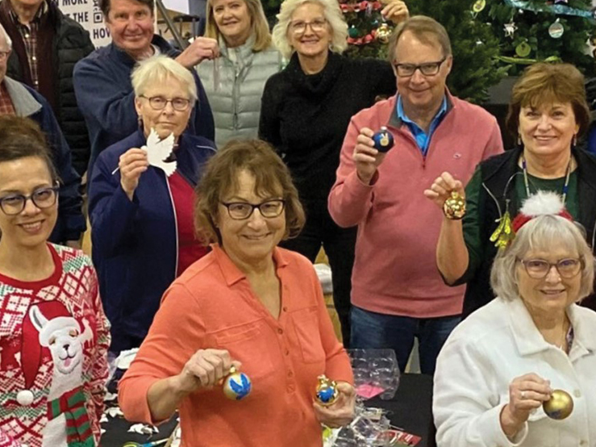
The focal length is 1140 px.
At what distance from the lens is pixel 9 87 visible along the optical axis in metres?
3.77

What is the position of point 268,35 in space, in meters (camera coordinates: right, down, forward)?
(-0.11, -0.69, 4.18)

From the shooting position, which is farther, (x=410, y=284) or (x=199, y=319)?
(x=410, y=284)

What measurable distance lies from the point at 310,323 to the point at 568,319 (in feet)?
1.87

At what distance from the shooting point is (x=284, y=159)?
3.89 metres

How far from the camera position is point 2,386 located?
2462 mm

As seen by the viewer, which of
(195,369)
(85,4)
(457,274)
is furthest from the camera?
(85,4)

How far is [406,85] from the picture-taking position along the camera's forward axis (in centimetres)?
325

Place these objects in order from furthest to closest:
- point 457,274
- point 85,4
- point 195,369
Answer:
1. point 85,4
2. point 457,274
3. point 195,369

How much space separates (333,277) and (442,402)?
5.47 ft

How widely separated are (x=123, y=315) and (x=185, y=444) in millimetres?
927

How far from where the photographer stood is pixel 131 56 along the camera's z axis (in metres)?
4.00

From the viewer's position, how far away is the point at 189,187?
3320mm

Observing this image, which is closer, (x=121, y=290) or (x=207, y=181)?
(x=207, y=181)

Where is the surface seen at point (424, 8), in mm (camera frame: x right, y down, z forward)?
(592, -1008, 5280)

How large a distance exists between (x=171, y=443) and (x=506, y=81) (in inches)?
181

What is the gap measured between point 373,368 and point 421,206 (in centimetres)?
48

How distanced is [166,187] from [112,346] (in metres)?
0.52

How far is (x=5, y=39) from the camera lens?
3683 mm

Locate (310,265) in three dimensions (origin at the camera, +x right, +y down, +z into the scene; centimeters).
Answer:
(3, 10, 264)

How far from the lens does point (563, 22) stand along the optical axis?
23.5 ft

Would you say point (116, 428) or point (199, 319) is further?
point (116, 428)

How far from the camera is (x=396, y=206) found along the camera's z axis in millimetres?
3283
